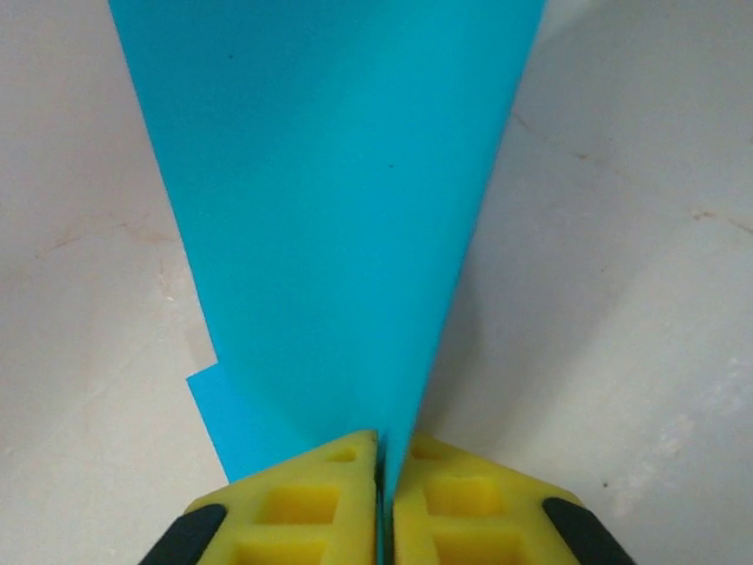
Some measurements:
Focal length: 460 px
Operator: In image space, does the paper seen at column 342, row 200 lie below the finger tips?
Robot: no
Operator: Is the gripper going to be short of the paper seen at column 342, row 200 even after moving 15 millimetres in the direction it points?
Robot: yes
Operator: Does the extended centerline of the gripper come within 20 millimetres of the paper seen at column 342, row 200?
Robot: no
